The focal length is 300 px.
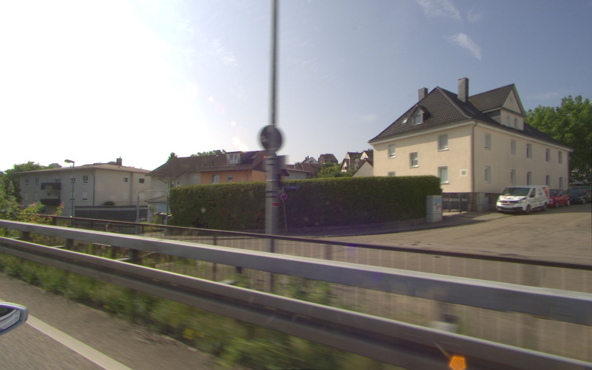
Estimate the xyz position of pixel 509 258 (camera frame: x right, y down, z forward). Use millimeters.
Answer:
(6302, 1923, 8939)

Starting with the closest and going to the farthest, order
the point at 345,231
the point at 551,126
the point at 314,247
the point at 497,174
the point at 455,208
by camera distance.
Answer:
1. the point at 314,247
2. the point at 345,231
3. the point at 455,208
4. the point at 497,174
5. the point at 551,126

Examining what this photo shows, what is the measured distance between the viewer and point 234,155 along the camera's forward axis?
1594 inches

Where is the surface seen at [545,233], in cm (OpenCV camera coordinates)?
(1063, 177, 1293)

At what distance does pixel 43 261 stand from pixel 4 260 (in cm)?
216

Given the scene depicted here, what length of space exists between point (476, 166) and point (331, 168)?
54719 millimetres

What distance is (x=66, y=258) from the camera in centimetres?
505

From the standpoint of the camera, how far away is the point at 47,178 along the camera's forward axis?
5517 cm

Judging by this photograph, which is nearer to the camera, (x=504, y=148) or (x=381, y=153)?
(x=504, y=148)

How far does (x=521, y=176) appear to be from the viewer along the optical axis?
28.9 m

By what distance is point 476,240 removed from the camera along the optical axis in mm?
12023

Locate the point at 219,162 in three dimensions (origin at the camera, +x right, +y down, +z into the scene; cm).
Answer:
(-1092, -389, 4274)

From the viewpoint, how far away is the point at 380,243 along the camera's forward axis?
515 inches

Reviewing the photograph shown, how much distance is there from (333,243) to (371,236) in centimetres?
307

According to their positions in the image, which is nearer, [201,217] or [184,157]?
[201,217]

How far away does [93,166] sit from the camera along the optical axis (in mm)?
52329

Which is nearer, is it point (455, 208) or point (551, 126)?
point (455, 208)

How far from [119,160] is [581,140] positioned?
7960cm

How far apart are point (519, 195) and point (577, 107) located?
35.7 m

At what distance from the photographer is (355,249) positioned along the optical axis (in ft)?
39.3

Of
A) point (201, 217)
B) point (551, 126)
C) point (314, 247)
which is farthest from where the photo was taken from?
point (551, 126)

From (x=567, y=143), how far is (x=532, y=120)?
6.58m

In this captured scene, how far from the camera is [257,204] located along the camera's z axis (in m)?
19.5
